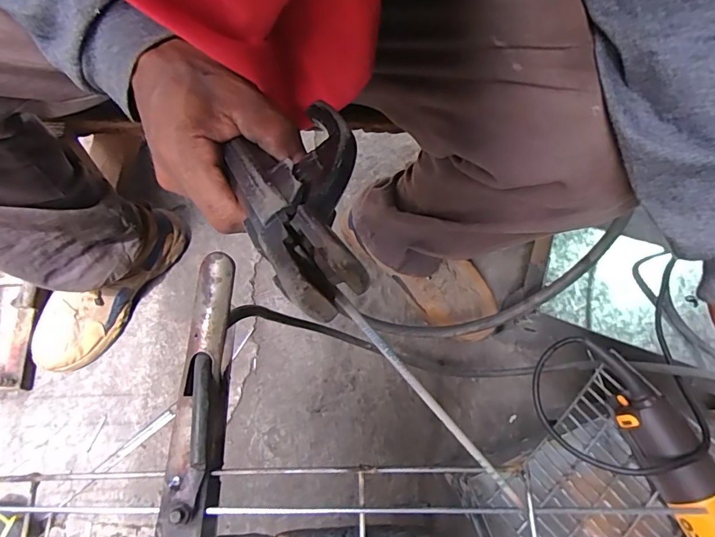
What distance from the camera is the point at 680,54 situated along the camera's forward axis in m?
0.23

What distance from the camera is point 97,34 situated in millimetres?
258

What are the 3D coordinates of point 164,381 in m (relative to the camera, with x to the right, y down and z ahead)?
(-0.286, 0.167, 0.650)

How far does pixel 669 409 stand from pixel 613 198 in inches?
10.43

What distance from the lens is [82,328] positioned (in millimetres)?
624

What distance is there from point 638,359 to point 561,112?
0.36 m

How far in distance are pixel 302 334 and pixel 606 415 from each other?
1.330 feet

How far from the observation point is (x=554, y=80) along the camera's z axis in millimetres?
279

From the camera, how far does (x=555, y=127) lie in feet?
0.94

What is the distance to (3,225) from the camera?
43.3 cm

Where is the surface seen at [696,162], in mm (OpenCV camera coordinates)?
(166, -52, 227)

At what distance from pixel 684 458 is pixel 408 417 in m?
0.32

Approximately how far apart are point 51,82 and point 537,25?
32.8 centimetres

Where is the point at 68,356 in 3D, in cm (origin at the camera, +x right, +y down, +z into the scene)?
(-41.3, 12.6, 62.4)

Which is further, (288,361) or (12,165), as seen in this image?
(288,361)

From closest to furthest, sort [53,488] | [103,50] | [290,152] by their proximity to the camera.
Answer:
[290,152], [103,50], [53,488]

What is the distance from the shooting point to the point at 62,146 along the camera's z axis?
1.542 ft

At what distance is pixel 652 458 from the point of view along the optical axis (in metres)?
0.42

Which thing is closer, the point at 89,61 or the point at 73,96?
the point at 89,61

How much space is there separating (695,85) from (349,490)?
578 millimetres

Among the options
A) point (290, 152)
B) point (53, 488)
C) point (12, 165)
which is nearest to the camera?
point (290, 152)

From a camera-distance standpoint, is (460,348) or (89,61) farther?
(460,348)

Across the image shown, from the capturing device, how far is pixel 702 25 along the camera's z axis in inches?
8.61
